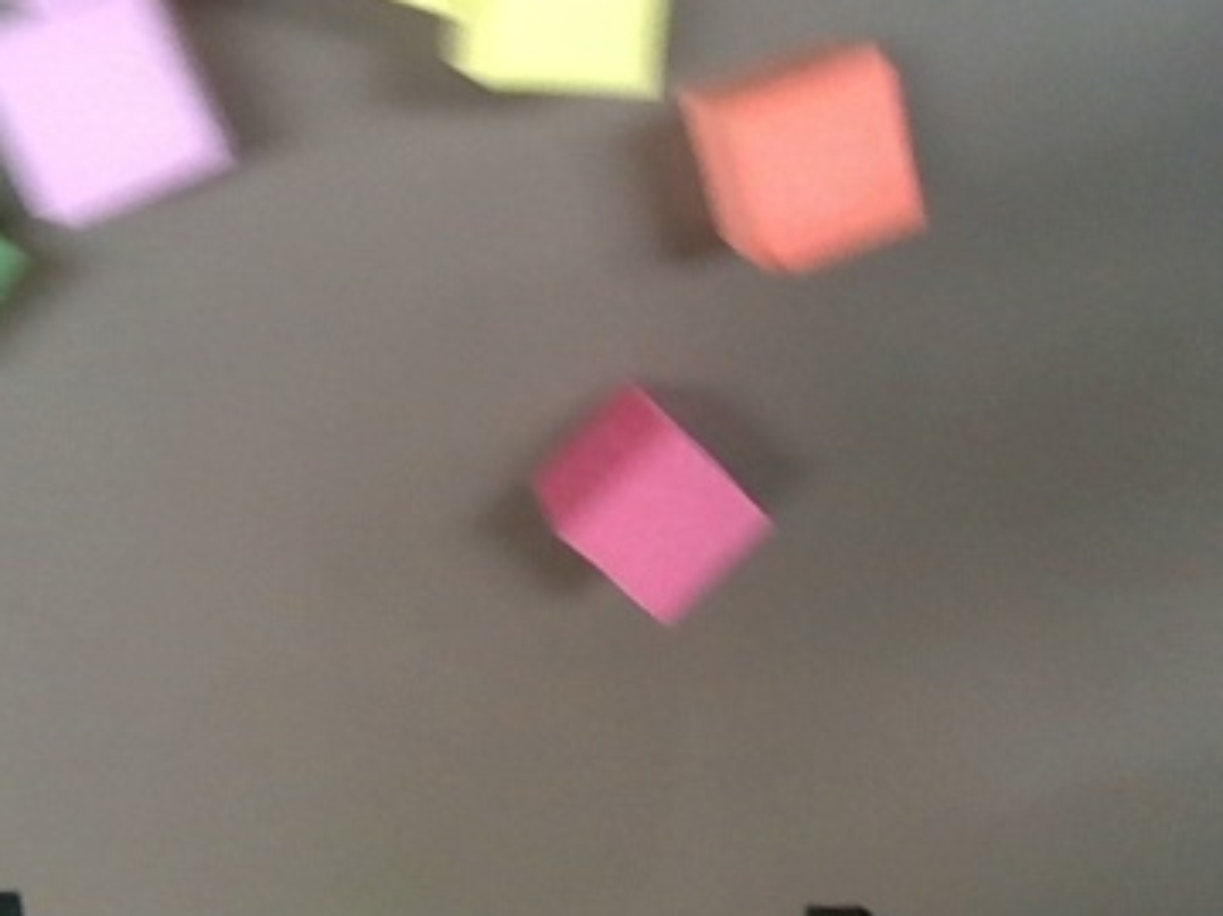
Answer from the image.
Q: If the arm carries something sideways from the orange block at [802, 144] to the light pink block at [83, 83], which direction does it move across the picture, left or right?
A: left
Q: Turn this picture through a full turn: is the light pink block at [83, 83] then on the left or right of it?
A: left
